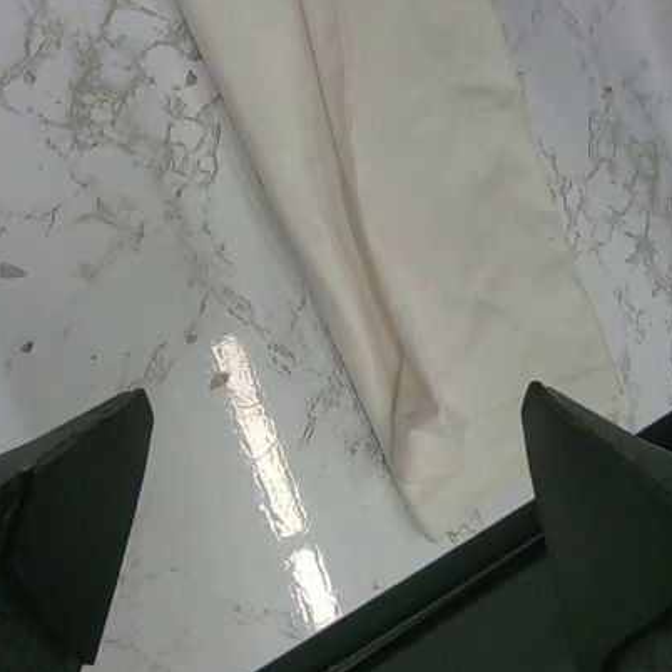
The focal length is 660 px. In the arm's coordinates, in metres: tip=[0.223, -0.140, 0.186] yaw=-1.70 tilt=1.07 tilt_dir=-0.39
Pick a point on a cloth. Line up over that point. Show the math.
Cloth: at (348, 34)
Where the gripper would land: (175, 404)
Offset right in the picture ≈ 0.086 m
Offset up in the picture ≈ 0.205 m
Picture right, in the arm's axes = (cos(yaw), sin(yaw)) = (cos(-1.70), sin(-1.70)) = (-0.129, -0.992)
Picture up, in the arm's axes = (-sin(yaw), cos(yaw)) = (0.992, -0.129)
Move = offset right × picture right + offset up × picture up = 0.086 × (-0.129, -0.992) + 0.205 × (0.992, -0.129) = (0.192, -0.112) m
Target = tip + move = (0.223, -0.140) + (0.192, -0.112) = (0.415, -0.252) m
Length of the move = √(0.192² + (-0.112)²) = 0.222 m
Already lined up (within 0.02 m)? 0.222 ≥ 0.02, so no
